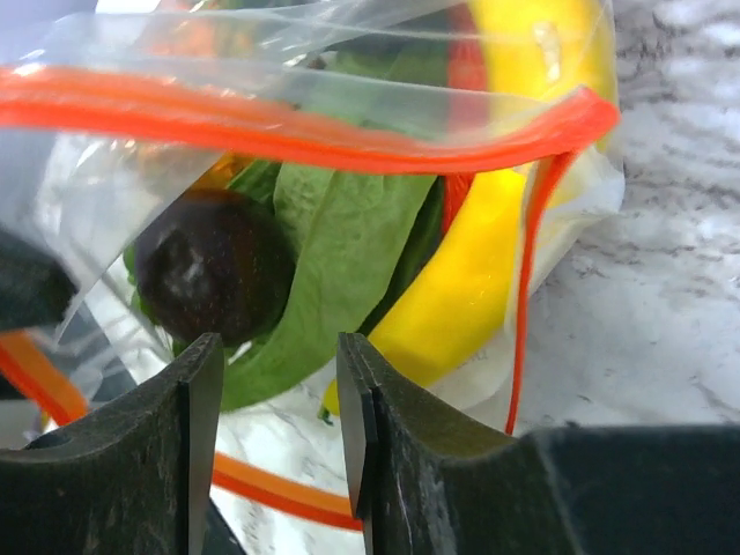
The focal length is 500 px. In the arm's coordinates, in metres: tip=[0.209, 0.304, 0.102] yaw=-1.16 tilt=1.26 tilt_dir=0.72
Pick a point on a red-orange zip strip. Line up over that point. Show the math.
Red-orange zip strip: at (60, 98)
Going straight down, the gripper lands at: (432, 362)
Offset right in the image ≈ 0.028 m, after correcting for the viewing angle (in raw pixels, the point is left of the landing spot)
Offset up in the image ≈ 0.029 m
Image right, in the arm's axes = (cos(yaw), sin(yaw)) = (cos(-1.16), sin(-1.16)) = (0.399, -0.917)
Image up, in the arm's axes = (-sin(yaw), cos(yaw)) = (0.917, 0.399)
Move = offset right · image right + offset up · image up = 0.028 · (0.399, -0.917) + 0.029 · (0.917, 0.399) = (0.038, -0.014) m
New position = tip + move = (0.209, 0.304) + (0.038, -0.014) = (0.247, 0.290) m
Distance to move = √(0.038² + (-0.014)²) = 0.040 m
Lined up already (within 0.02 m)? 0.040 ≥ 0.02, so no
